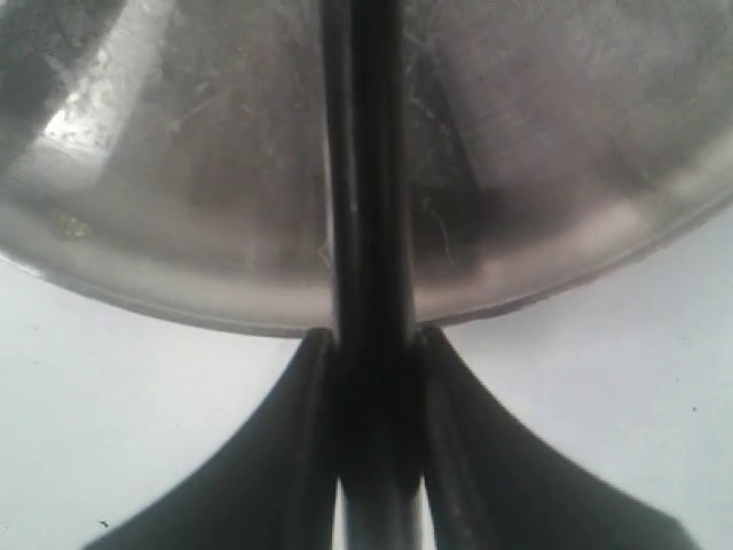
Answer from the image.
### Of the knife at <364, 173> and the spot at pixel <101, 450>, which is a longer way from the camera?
spot at pixel <101, 450>

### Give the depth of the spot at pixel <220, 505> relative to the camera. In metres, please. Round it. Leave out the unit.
0.06

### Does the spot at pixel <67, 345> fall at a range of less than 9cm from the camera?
Nope

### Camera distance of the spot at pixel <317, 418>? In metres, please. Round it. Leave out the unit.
0.08

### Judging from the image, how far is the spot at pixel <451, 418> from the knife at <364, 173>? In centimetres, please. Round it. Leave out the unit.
5

